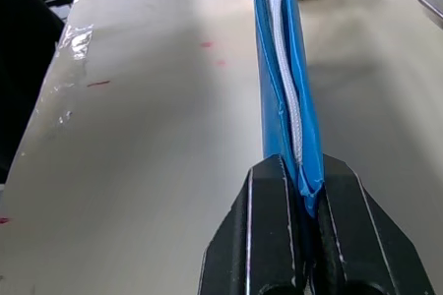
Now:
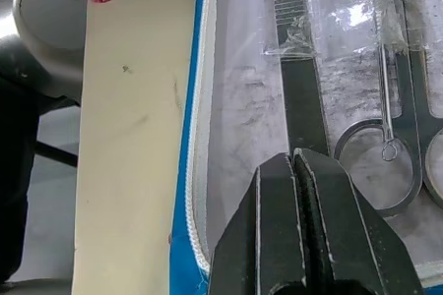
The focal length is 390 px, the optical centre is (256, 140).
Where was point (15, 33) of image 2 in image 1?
out of view
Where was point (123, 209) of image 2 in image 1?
out of view
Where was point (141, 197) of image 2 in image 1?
out of view
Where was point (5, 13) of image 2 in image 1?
out of view
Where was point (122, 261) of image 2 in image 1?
out of view
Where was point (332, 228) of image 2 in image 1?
on the gripper
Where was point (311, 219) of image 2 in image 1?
on the gripper
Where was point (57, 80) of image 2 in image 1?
hidden
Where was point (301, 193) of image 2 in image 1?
on the gripper
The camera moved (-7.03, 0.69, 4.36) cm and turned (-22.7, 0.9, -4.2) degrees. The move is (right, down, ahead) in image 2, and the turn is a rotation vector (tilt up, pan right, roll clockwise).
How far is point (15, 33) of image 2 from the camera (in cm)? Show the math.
Same point in image 1: out of view, so can't triangulate
Estimated depth ≈ 26.6 cm
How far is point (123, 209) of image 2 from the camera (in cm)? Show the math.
Same point in image 1: out of view, so can't triangulate
Estimated depth ≈ 10.8 cm
